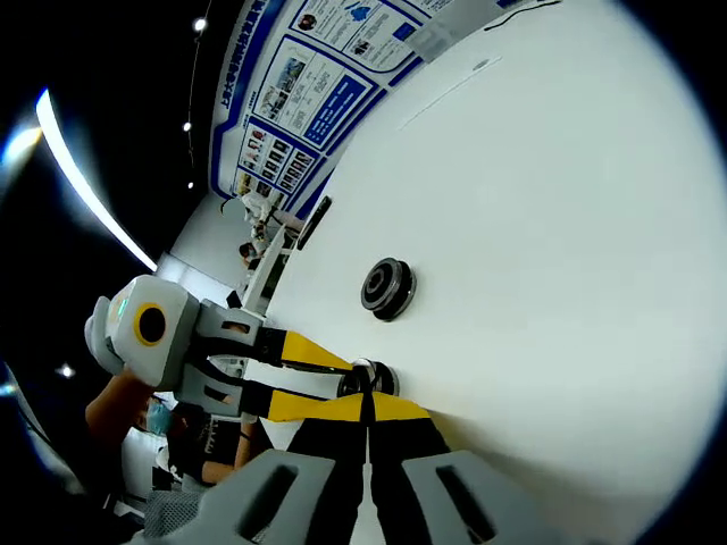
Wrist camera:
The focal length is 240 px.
Operator: In terms of depth, which comes first from the camera: the spot at (443, 184) or the spot at (526, 120)? Format: JSON
Robot: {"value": "spot at (526, 120)"}
Operator: Report the depth value at the spot at (242, 342). [millimetres] Format: JSON
Robot: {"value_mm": 145}
Operator: Need depth of the spot at (423, 307) from the camera. [millimetres] Format: JSON
Robot: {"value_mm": 151}
Operator: Is the spot at (458, 118) out past 410 millimetres from the camera? Format: JSON
Robot: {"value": false}
Operator: Estimate the distance between the camera and the spot at (392, 249). [millimetres] Format: JSON
Robot: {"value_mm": 220}
Operator: How far into the scene is the spot at (501, 134), counting from the camera? [millimetres] Format: JSON
Robot: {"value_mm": 152}
Operator: What's the distance between the spot at (458, 118) and the spot at (501, 134)? [millimetres] Format: JSON
Robot: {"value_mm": 108}
